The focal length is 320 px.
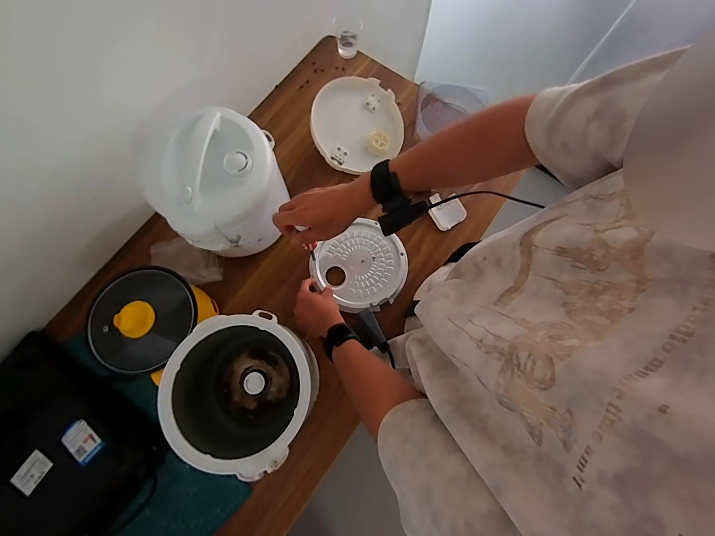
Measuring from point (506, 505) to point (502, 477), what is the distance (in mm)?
17

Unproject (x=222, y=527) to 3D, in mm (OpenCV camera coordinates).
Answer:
(-233, 450, 561)

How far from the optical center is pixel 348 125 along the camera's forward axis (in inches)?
28.42

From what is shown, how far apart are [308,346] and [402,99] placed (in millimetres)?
633

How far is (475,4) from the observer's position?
132.9 centimetres

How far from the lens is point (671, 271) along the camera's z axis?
0.629ft

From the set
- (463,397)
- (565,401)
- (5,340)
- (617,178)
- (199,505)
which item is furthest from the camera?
(5,340)

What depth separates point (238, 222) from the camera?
0.53 metres

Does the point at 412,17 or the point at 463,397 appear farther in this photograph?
the point at 412,17

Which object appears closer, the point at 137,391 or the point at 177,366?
the point at 177,366

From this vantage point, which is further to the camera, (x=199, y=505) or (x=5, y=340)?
(x=5, y=340)

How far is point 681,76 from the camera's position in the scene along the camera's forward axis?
1.04m

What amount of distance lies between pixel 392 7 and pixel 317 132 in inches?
43.32

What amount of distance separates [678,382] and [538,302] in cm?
11.5

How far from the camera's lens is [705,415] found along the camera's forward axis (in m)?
0.15

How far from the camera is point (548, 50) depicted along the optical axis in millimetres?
1417

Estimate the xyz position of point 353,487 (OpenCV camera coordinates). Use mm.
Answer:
(-17, 1045, 1537)

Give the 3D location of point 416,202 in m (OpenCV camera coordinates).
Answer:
(0.080, -0.089, 0.440)

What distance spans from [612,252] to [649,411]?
10.8 cm

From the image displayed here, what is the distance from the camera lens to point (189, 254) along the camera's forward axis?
2.244 ft

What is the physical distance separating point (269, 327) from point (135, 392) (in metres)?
0.35

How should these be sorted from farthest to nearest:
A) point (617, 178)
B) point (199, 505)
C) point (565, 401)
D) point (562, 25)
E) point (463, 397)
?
point (562, 25) → point (199, 505) → point (463, 397) → point (617, 178) → point (565, 401)

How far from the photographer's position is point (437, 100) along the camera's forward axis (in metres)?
0.78
